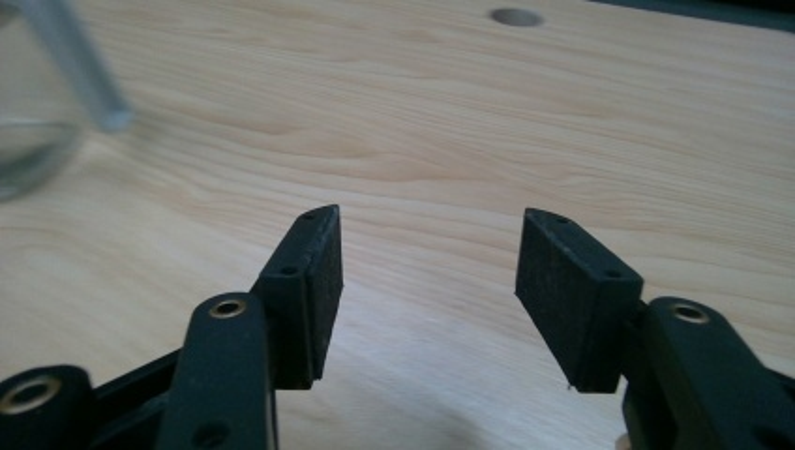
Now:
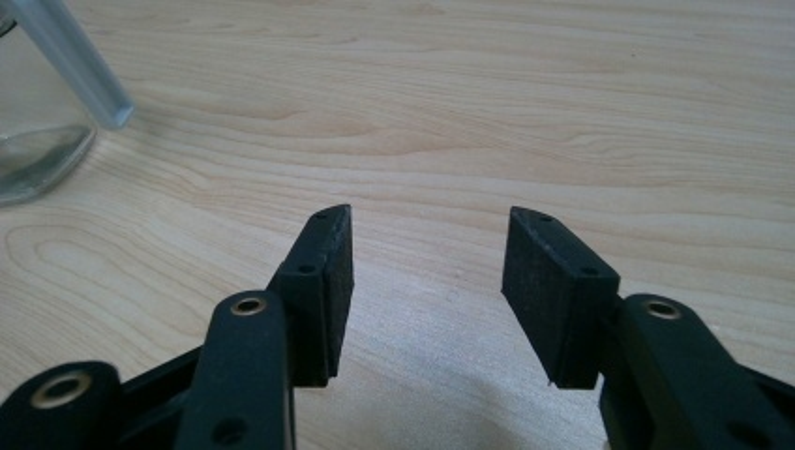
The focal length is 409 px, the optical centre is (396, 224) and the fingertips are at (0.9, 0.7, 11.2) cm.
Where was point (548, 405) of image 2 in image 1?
[549, 440]
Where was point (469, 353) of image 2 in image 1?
[472, 385]
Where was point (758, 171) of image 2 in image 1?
[728, 223]
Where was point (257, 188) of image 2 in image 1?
[257, 204]
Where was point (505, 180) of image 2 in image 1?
[502, 215]
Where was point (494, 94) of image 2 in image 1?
[489, 128]
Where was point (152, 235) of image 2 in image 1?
[147, 246]
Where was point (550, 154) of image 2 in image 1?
[543, 192]
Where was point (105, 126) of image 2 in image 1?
[100, 129]
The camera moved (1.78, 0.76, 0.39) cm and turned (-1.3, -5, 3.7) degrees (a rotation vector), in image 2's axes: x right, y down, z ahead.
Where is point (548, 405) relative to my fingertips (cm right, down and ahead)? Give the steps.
In image 1: (549, 440)
Lens distortion: small
Without the rotation = (549, 440) rotated by (1.3, 5, -3.7) degrees = (603, 425)
Disparity in x = 603 - 548 = 55 px
Pixels from centre = 603 - 396 = 207 px
Depth = (focal length * move right - pixels from centre * move ahead) / disparity = (409 * 1.78 - 207 * 0.39) / 55 = (728.02 - 80.73) / 55 = 647.29 / 55 = 11.8 cm
Right of the camera = (x - centre x) * depth / focal length = (548 - 396) * 11.8 / 409 = 4.4 cm
Down from the camera = (y - centre y) * depth / focal length = (405 - 224) * 11.8 / 409 = 5.2 cm
From the fingertips = (right, down, depth) - fingertips = (4.4, 5.2, 11.8) - (0.9, 0.7, 11.2) = (3.5, 4.5, 0.6) cm
Is that point where the fingertips would close? no
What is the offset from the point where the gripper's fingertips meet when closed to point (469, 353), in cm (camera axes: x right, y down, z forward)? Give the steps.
In image 1: (472, 385)
Lens distortion: small
Without the rotation = (472, 385) rotated by (1.3, 5, -3.7) degrees = (519, 371)
Disparity in x = 519 - 469 = 50 px
Pixels from centre = 519 - 396 = 123 px
Depth = (focal length * move right - pixels from centre * move ahead) / disparity = (409 * 1.78 - 123 * 0.39) / 50 = (728.02 - 47.97) / 50 = 680.05 / 50 = 13.6 cm
Right of the camera = (x - centre x) * depth / focal length = (469 - 396) * 13.6 / 409 = 2.4 cm
Down from the camera = (y - centre y) * depth / focal length = (353 - 224) * 13.6 / 409 = 4.3 cm
From the fingertips = (right, down, depth) - fingertips = (2.4, 4.3, 13.6) - (0.9, 0.7, 11.2) = (1.5, 3.6, 2.4) cm
Is that point where the fingertips would close? no
